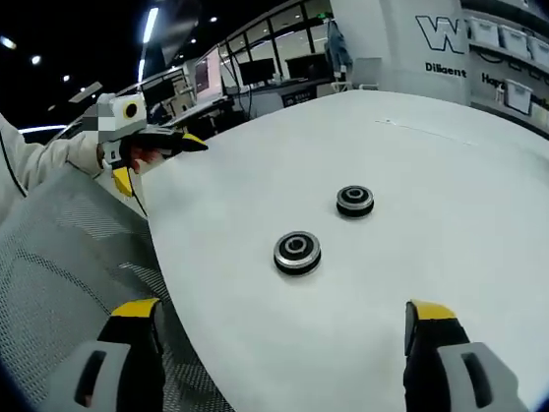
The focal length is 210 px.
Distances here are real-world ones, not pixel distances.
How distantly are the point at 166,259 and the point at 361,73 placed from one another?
2592 millimetres

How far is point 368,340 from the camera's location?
0.117 meters

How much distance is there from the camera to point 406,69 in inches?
63.84

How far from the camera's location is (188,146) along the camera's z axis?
1.067ft

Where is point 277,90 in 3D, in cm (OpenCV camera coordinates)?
(3.3, -123.6, 199.8)

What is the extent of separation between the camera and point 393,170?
28.1 centimetres

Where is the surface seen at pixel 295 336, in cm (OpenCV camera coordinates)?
(1.6, 9.9, 13.6)

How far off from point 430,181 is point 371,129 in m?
0.253

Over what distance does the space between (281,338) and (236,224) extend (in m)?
0.160

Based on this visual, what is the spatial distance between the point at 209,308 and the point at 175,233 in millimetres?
151

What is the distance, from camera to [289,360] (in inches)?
4.74

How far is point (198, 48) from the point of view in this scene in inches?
148.56

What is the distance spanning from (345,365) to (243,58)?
548.1cm

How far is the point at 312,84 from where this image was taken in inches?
83.24

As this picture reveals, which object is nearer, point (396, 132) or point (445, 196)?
point (445, 196)

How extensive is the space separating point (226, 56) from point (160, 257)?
18.872 ft

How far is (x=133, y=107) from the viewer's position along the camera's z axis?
0.256 metres

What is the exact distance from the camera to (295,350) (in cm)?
12.6

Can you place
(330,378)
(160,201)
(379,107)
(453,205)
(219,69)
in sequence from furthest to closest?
(219,69) → (379,107) → (160,201) → (453,205) → (330,378)

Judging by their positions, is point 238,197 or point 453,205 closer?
point 453,205

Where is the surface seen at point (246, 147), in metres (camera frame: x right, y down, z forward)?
(-0.072, -0.151, 0.517)

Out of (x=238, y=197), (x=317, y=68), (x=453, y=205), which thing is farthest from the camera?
(x=317, y=68)

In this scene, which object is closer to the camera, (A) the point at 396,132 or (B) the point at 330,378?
(B) the point at 330,378
